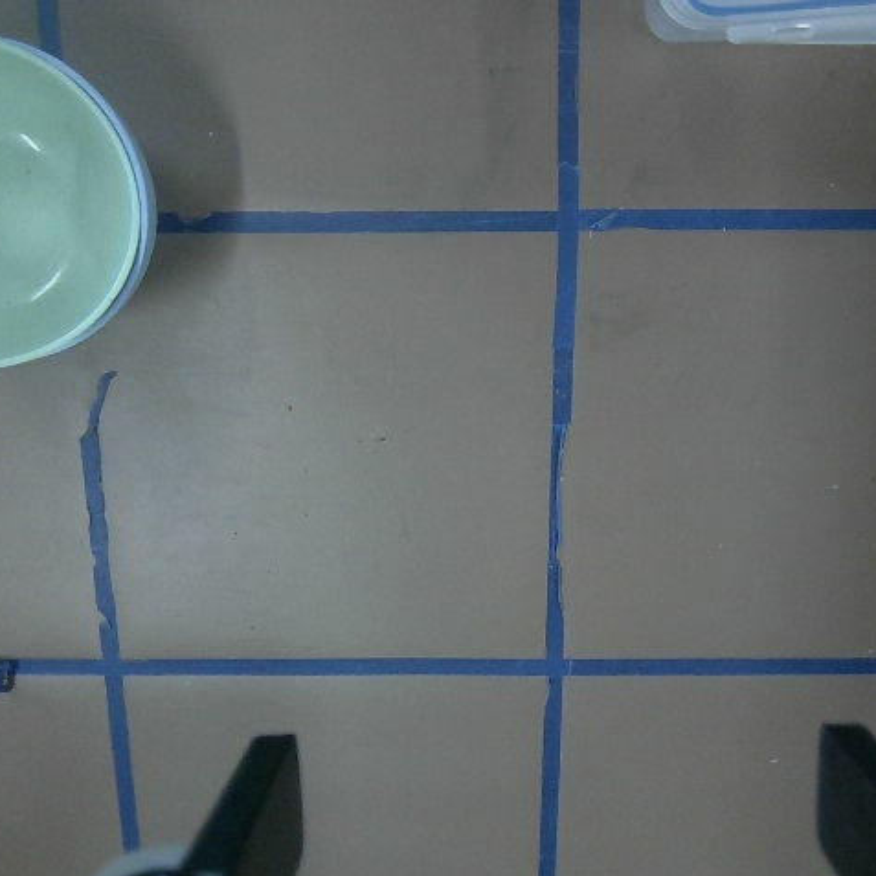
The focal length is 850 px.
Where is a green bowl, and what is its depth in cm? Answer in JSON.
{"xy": [2, 201], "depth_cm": 40.6}
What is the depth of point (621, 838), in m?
0.50
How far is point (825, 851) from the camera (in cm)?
14.4
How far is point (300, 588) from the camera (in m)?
0.47
